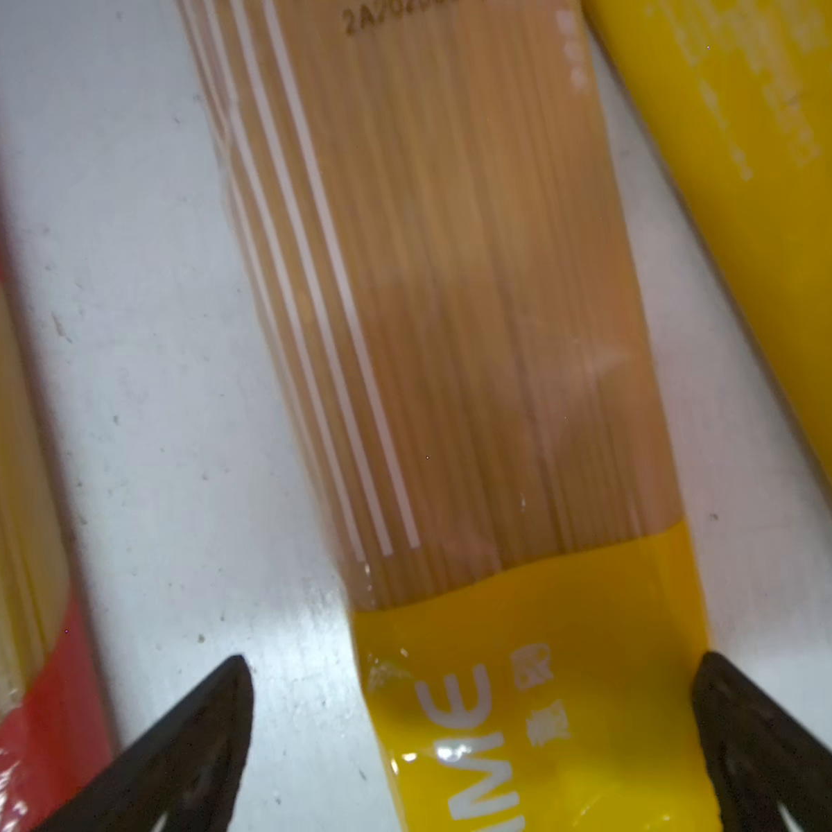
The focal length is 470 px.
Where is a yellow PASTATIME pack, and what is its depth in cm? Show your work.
Pixel: (526, 680)
Opposite edges: (373, 722), (692, 676)
Size in the image = √((692 - 373)² + (722 - 676)²) = 322 px
Physical size ≈ 6.7 cm
Depth = focal length · physical size / size in the image = 470 · 6.7 / 322 = 9.8 cm
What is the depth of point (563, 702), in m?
0.09
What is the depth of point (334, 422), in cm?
10.0
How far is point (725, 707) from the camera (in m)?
0.09
